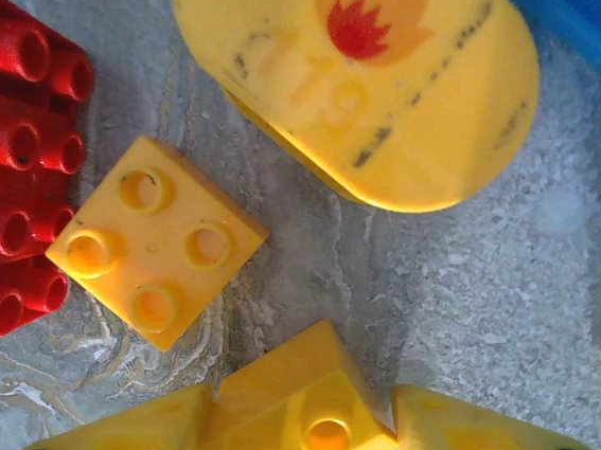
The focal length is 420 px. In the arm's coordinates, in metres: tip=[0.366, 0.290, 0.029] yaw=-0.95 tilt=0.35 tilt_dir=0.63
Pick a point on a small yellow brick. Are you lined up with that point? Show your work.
Small yellow brick: at (286, 414)
Spot straight below the gripper: (302, 406)
Gap right in the picture ≈ -0.002 m
Gap up in the picture ≈ 0.005 m
Picture right, in the arm's axes = (cos(yaw), sin(yaw)) = (cos(-0.95), sin(-0.95)) = (0.582, -0.813)
Picture up, in the arm's axes = (-sin(yaw), cos(yaw)) = (0.813, 0.582)
Move = gap right · picture right + gap up · picture up = -0.002 · (0.582, -0.813) + 0.005 · (0.813, 0.582) = (0.003, 0.005) m
Target = tip + move = (0.366, 0.290) + (0.003, 0.005) = (0.369, 0.295) m
Length of the move = √(0.003² + 0.005²) = 0.006 m
Lined up (within 0.02 m)? 0.006 < 0.02, so yes
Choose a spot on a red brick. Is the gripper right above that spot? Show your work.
Red brick: at (5, 156)
Spot straight below the gripper: (302, 406)
Gap right in the picture ≈ -0.051 m
Gap up in the picture ≈ 0.055 m
Picture right, in the arm's axes = (cos(yaw), sin(yaw)) = (cos(-0.95), sin(-0.95)) = (0.582, -0.813)
Picture up, in the arm's axes = (-sin(yaw), cos(yaw)) = (0.813, 0.582)
Move = gap right · picture right + gap up · picture up = -0.051 · (0.582, -0.813) + 0.055 · (0.813, 0.582) = (0.015, 0.073) m
Target = tip + move = (0.366, 0.290) + (0.015, 0.073) = (0.381, 0.363) m
Length of the move = √(0.015² + 0.073²) = 0.075 m
Lined up (within 0.02 m)? 0.075 ≥ 0.02, so no
